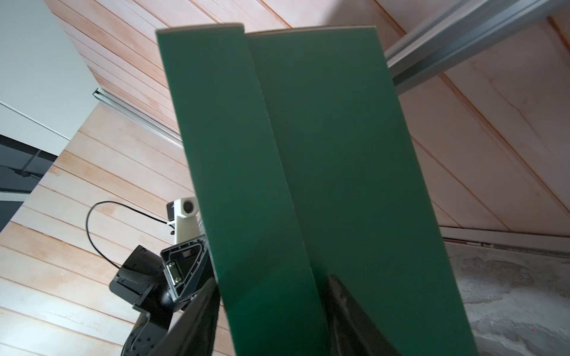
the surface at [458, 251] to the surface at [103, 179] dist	998 millimetres
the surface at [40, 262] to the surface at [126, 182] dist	317 millimetres
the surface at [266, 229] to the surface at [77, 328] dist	918 millimetres
